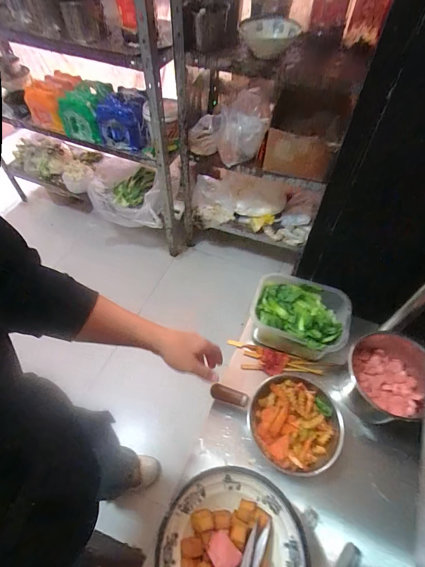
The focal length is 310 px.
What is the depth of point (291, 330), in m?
0.609
